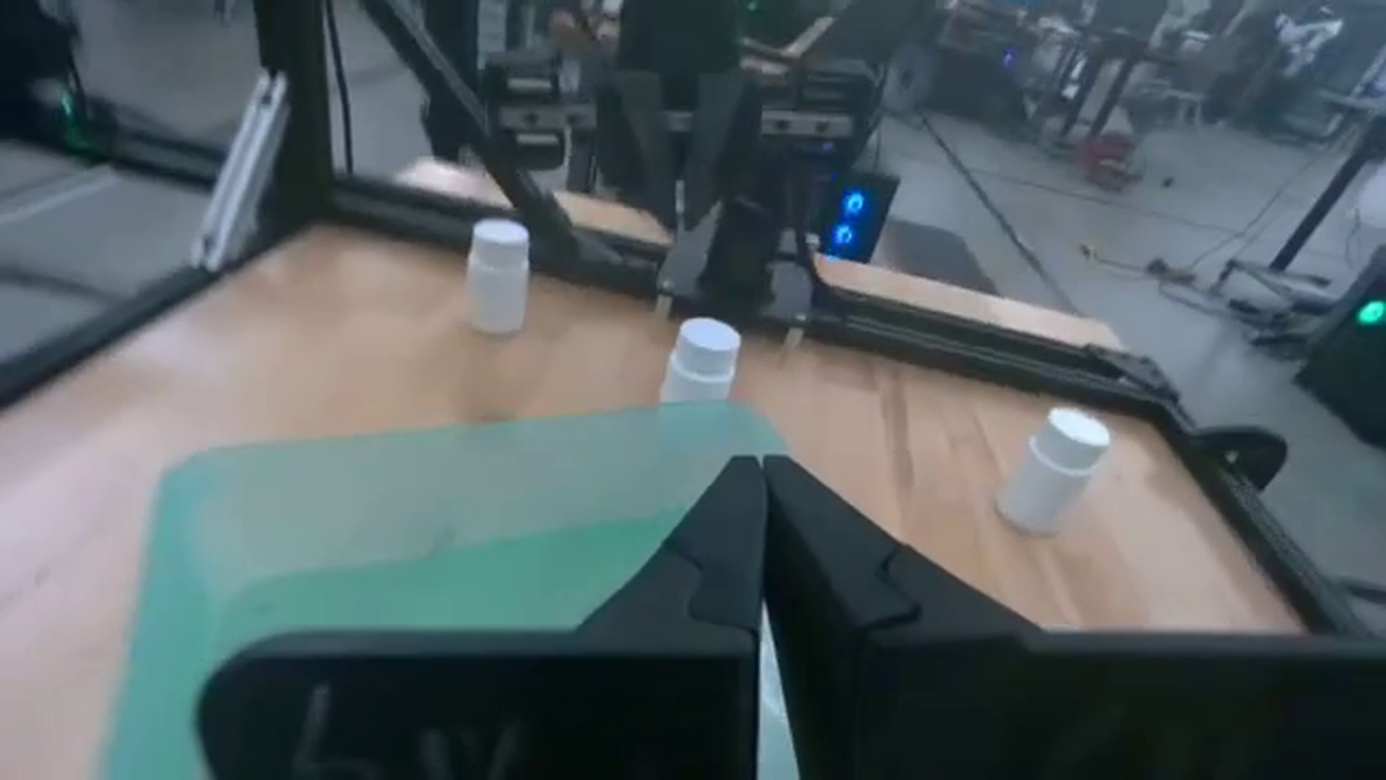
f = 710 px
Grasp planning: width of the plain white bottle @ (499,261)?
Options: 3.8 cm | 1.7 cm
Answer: 3.8 cm
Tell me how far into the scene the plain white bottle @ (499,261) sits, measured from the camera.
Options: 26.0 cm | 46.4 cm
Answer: 46.4 cm
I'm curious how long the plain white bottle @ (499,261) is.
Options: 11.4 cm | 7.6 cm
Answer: 7.6 cm
